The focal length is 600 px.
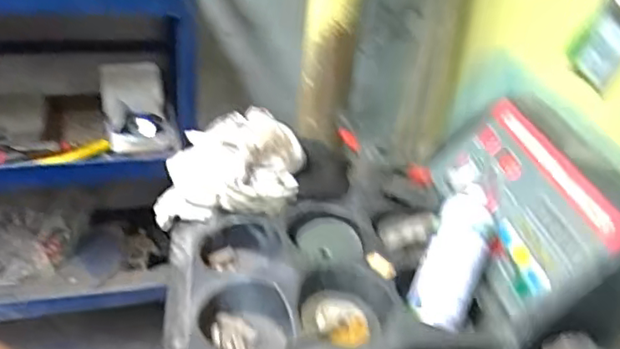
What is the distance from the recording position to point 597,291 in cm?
68.2

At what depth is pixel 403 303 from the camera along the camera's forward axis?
0.73 m

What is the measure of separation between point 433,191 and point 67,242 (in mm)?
1007

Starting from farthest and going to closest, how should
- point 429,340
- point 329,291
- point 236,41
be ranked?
point 236,41 → point 329,291 → point 429,340

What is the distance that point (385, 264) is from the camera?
2.473 ft

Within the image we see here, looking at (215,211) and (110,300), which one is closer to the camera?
(215,211)

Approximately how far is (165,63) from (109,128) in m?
0.19

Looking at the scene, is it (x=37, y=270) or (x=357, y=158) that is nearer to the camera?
(x=357, y=158)

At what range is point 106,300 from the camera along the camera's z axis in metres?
1.38

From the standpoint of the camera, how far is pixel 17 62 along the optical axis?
139.8cm

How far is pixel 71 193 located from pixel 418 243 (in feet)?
3.38

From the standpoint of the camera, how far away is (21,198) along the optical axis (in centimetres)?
150.1

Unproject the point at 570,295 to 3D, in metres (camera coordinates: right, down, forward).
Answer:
(0.299, 0.140, 0.692)

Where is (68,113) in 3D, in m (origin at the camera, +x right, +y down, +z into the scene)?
(-0.586, -0.147, 1.456)

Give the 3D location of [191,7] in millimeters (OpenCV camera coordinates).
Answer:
(-206, -290, 1047)

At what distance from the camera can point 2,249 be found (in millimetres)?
1456

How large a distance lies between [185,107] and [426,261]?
74.9 centimetres

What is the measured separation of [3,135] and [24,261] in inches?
13.36

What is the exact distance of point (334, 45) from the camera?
1240 mm

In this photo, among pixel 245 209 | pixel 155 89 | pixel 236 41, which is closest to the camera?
pixel 245 209

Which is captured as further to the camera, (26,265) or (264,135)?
(26,265)

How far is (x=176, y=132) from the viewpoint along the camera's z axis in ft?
4.30

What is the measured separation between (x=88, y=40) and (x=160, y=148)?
1.053ft
